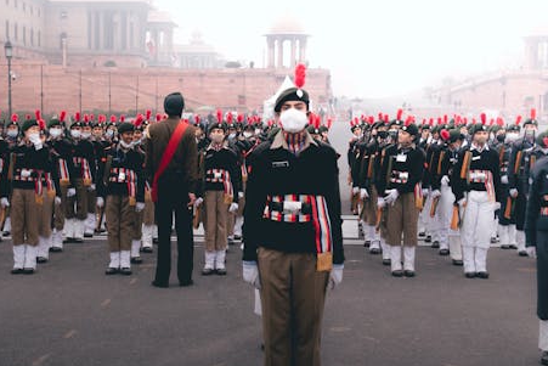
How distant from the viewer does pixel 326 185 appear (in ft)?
17.0

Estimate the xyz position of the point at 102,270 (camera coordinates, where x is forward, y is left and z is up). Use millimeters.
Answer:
(10327, 2318, -1183)

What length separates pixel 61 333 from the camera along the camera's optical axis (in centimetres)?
713

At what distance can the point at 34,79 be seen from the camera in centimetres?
6443

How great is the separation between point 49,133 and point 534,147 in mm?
7890

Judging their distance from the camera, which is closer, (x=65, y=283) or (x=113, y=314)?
(x=113, y=314)

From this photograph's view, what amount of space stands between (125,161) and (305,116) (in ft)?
18.3

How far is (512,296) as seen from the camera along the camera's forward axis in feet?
29.7

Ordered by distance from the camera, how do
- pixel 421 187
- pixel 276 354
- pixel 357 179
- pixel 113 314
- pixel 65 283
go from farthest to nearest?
1. pixel 357 179
2. pixel 421 187
3. pixel 65 283
4. pixel 113 314
5. pixel 276 354

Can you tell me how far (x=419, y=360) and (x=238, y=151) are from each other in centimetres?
784

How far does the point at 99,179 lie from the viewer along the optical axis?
38.2ft

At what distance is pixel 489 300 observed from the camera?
877 centimetres

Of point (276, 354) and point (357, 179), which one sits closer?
point (276, 354)

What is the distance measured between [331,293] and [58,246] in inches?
198

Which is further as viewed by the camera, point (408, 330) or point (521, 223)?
point (521, 223)

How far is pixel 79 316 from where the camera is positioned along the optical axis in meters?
7.78

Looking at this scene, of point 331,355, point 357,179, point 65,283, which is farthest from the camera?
point 357,179

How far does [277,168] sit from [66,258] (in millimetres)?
6982

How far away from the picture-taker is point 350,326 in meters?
7.52

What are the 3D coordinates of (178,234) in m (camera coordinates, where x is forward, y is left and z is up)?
(9.40, 1.18, -0.63)

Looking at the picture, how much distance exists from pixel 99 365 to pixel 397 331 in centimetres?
286

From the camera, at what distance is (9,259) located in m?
11.1

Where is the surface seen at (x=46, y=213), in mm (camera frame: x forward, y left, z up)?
(10489, 3122, -417)
